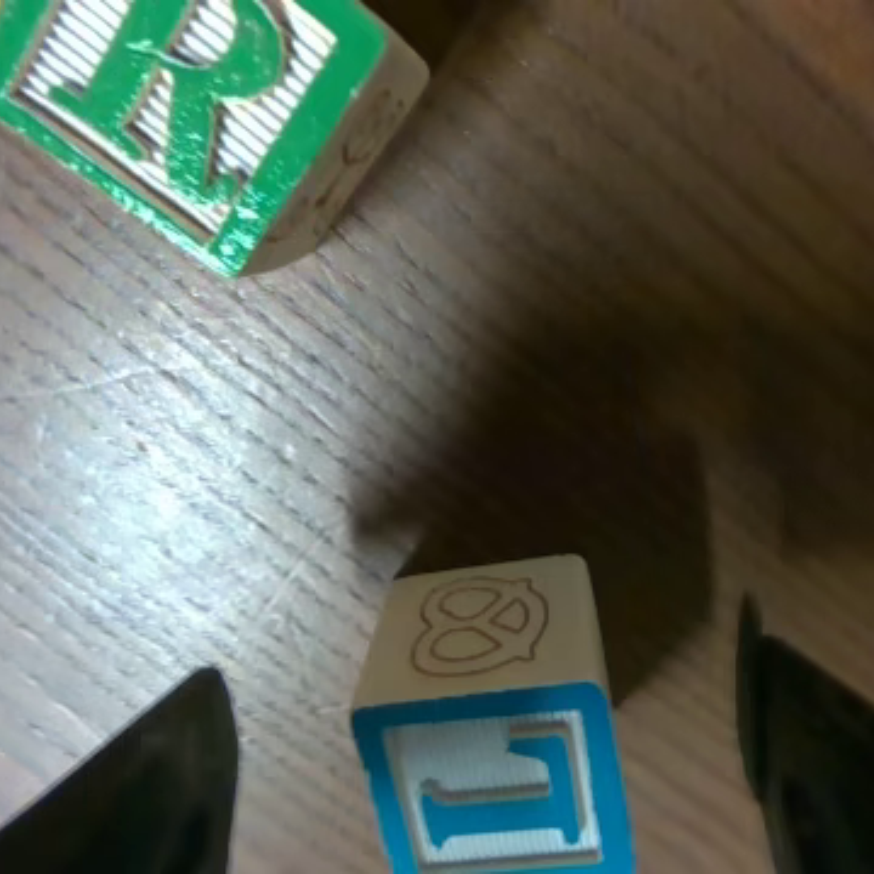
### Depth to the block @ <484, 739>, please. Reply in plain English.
Its depth is about 9.0 centimeters.

